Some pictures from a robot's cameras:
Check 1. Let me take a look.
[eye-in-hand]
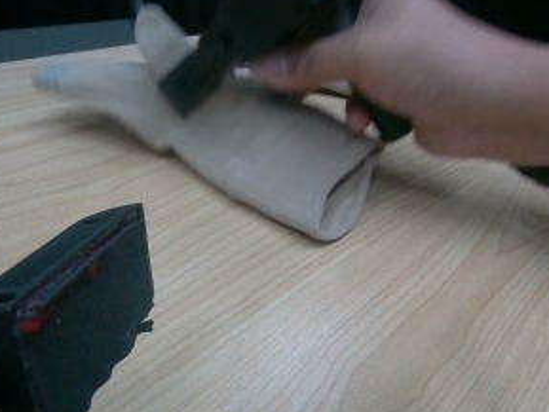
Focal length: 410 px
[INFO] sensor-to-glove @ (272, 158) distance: 238 mm
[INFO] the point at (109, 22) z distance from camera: 1617 mm
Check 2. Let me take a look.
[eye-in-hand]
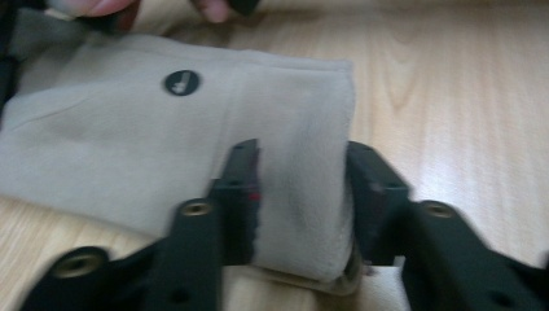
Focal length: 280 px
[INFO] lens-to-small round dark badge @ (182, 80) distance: 130 mm
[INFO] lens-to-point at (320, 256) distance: 83 mm
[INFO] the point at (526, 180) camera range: 107 mm
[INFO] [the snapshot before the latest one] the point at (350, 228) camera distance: 213 mm
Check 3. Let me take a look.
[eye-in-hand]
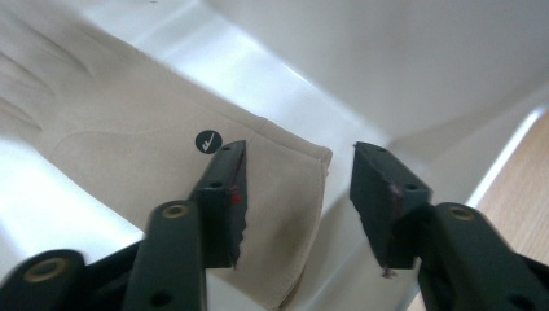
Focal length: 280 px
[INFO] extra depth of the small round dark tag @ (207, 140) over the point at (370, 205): 85 mm
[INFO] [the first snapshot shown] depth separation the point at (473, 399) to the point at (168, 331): 25 mm
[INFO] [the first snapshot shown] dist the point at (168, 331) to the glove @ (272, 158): 115 mm
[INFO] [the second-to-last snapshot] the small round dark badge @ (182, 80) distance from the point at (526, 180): 148 mm
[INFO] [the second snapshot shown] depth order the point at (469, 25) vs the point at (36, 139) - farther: the point at (469, 25)
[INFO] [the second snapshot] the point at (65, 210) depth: 106 mm
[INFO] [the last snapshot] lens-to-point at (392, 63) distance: 150 mm
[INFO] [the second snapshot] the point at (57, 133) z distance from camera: 117 mm
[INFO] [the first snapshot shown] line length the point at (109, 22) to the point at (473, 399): 1803 mm
